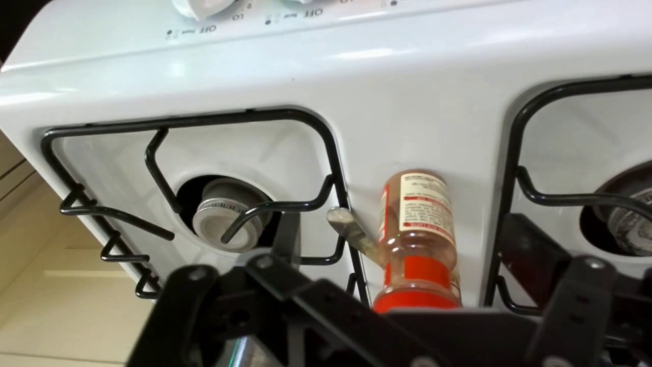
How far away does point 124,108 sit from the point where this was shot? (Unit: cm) 24 centimeters
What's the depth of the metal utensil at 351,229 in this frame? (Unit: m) 0.28 meters
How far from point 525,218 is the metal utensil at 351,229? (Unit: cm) 15 centimeters
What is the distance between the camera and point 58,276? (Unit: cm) 125 centimeters
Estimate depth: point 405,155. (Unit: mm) 233 millimeters
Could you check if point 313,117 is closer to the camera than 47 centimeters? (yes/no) yes
